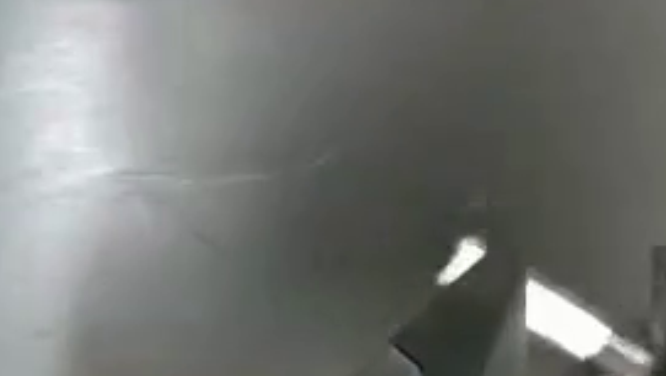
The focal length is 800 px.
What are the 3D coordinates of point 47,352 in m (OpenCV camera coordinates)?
(-0.047, 0.028, 0.151)

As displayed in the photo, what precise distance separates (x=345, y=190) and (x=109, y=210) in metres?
0.040

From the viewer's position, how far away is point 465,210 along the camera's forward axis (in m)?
0.151

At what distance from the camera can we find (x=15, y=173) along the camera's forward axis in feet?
0.485

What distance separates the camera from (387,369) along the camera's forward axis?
71 mm

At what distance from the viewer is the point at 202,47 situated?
5.84 inches

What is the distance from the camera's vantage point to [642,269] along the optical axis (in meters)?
0.152

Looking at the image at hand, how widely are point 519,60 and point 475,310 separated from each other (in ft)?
0.270

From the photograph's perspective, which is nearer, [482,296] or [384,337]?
[482,296]

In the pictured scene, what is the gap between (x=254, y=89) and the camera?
5.89 inches

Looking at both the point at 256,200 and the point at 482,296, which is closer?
the point at 482,296

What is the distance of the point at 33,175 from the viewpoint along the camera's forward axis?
0.148 metres

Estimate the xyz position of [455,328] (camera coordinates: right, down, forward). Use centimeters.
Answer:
(1.2, 1.4, 7.8)

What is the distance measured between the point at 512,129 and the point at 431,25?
0.025m

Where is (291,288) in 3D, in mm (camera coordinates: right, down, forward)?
(-7, 18, 152)

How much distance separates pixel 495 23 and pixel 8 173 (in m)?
0.089

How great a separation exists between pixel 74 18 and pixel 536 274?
0.094 meters

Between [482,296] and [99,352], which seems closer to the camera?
[482,296]

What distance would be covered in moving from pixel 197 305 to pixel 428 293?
4.1cm

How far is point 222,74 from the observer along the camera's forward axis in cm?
14.9

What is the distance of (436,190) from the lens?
15.1 cm
